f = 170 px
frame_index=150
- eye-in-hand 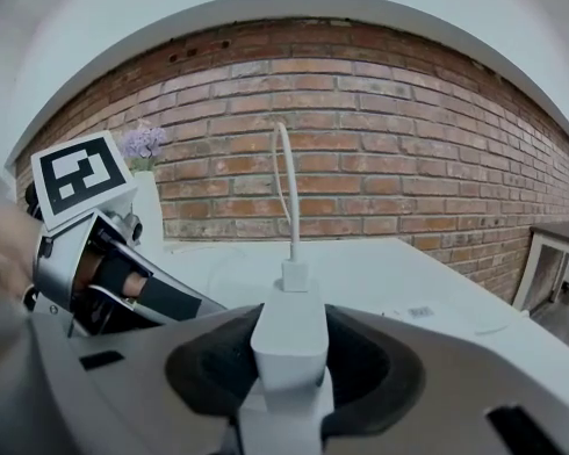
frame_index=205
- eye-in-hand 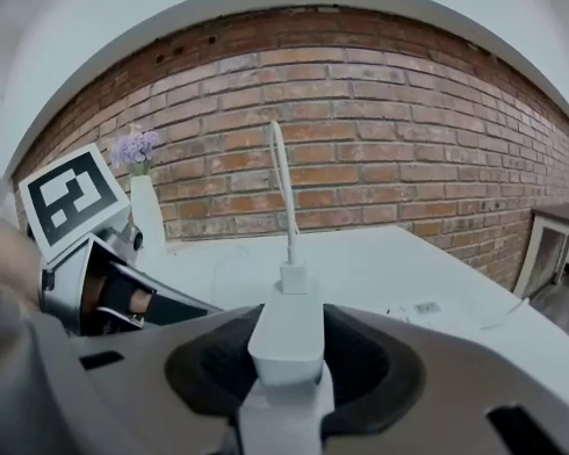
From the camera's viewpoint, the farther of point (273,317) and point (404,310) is point (404,310).
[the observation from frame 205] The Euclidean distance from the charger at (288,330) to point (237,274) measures 25.2 centimetres.
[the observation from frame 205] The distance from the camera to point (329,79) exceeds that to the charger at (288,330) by 29.7 centimetres.
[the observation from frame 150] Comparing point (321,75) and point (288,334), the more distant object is point (321,75).
